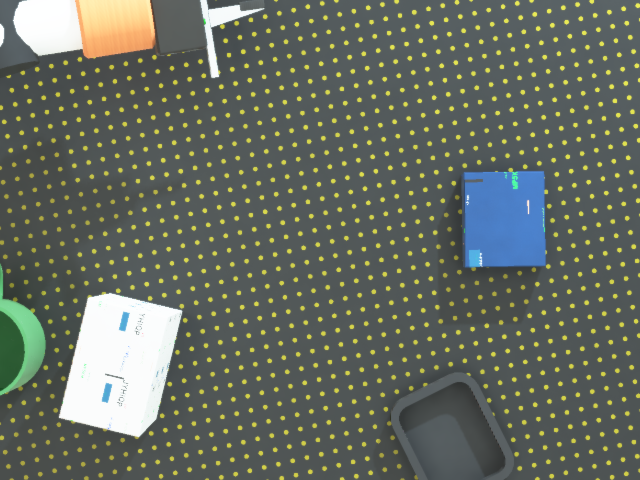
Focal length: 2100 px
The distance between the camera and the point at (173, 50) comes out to 5.6 ft.
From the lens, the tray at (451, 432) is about 6.1 ft away.
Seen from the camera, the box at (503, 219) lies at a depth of 6.0 ft.
